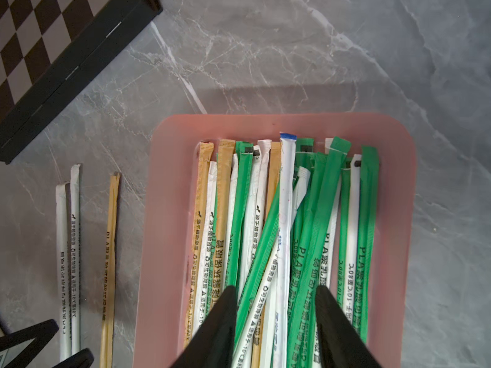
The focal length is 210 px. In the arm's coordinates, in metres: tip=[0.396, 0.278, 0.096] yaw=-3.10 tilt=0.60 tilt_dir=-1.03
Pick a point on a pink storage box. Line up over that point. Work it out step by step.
Pink storage box: pixel (163, 317)
Where the gripper would land: (303, 257)
Error right in the picture: about -0.128 m
Error up in the picture: about -0.062 m
Picture right, in the arm's axes = (cos(yaw), sin(yaw)) = (cos(-3.10), sin(-3.10)) = (-0.999, -0.042)
Picture up, in the arm's axes = (-sin(yaw), cos(yaw)) = (0.042, -0.999)
Move = error right * picture right + error up * picture up = -0.128 * (-0.999, -0.042) + (-0.062) * (0.042, -0.999) = (0.125, 0.067) m
Goal = tip + move = (0.396, 0.278) + (0.125, 0.067) = (0.521, 0.345) m
Length of the move = sqrt(0.125^2 + 0.067^2) = 0.142 m
Already lined up (within 0.02 m)? 0.142 >= 0.02, so no
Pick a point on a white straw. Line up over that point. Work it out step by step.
White straw: pixel (60, 188)
Where the gripper would land: (303, 257)
Error right in the picture: about -0.303 m
Error up in the picture: about 0.047 m
Picture right, in the arm's axes = (cos(yaw), sin(yaw)) = (cos(-3.10), sin(-3.10)) = (-0.999, -0.042)
Picture up, in the arm's axes = (-sin(yaw), cos(yaw)) = (0.042, -0.999)
Move = error right * picture right + error up * picture up = -0.303 * (-0.999, -0.042) + 0.047 * (0.042, -0.999) = (0.305, -0.034) m
Goal = tip + move = (0.396, 0.278) + (0.305, -0.034) = (0.701, 0.244) m
Length of the move = sqrt(0.305^2 + (-0.034)^2) = 0.307 m
Already lined up (within 0.02 m)? 0.307 >= 0.02, so no
